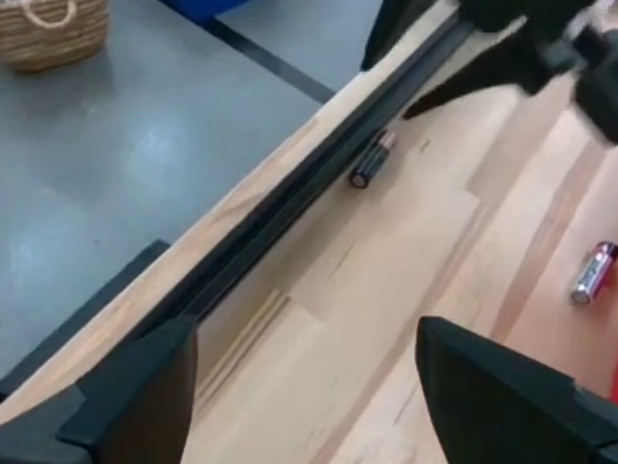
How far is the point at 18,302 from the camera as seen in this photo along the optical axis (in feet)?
3.666

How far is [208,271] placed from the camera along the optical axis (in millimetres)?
286

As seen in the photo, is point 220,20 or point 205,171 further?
point 220,20

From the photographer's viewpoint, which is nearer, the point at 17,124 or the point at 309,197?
the point at 309,197

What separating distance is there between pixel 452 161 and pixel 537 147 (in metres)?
0.073

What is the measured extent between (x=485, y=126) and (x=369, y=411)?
0.783 ft

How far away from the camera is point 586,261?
0.354 meters

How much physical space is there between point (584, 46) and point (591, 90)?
0.023 m

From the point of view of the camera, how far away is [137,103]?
4.867ft

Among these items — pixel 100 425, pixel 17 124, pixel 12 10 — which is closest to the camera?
pixel 100 425

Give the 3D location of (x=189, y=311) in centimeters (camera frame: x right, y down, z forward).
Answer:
(-6.4, 4.3, 27.6)

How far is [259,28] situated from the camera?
1.749m

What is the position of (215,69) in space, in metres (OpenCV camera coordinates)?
(-0.289, -0.497, 1.612)

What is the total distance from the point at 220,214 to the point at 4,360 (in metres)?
0.974

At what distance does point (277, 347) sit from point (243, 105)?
135.5 cm

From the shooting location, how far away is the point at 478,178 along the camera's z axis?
376mm

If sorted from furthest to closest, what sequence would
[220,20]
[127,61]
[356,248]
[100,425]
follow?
1. [220,20]
2. [127,61]
3. [356,248]
4. [100,425]

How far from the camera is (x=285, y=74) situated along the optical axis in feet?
5.413

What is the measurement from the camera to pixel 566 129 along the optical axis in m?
0.422

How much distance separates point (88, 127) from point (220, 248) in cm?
127.7

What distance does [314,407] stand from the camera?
0.880 feet

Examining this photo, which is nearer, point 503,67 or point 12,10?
point 503,67

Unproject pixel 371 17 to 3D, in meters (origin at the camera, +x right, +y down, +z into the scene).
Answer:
(0.213, -0.746, 1.880)
